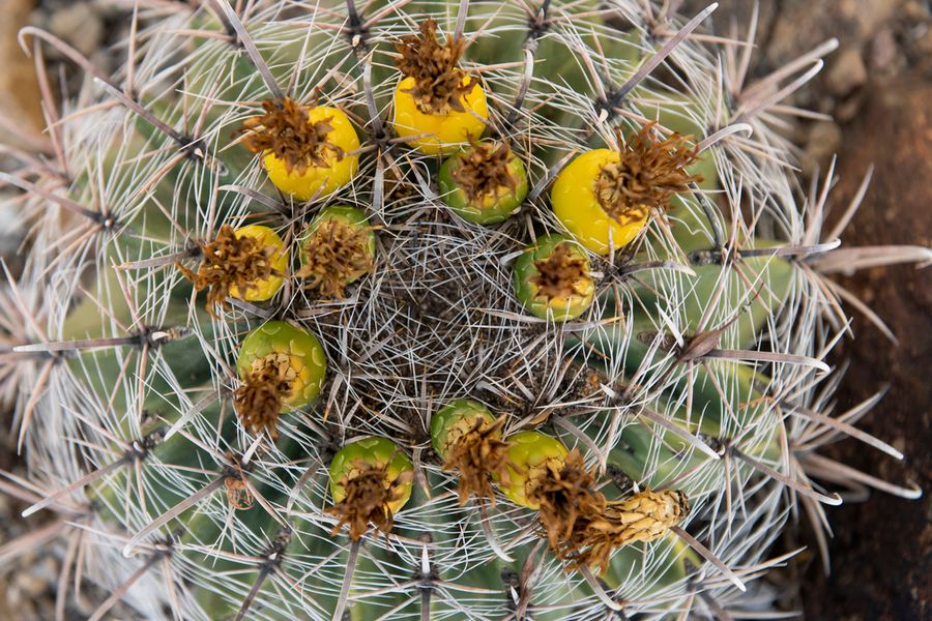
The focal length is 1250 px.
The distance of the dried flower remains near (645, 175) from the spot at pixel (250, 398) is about 0.132 m.
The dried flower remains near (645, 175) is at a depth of 0.363 m.
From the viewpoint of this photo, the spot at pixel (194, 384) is 0.425 m away.
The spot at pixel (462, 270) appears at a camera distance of 0.401 m.
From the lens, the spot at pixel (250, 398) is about 0.363 m away.
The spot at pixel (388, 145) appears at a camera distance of 0.395 m.
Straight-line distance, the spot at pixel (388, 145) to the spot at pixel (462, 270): 0.046 m.
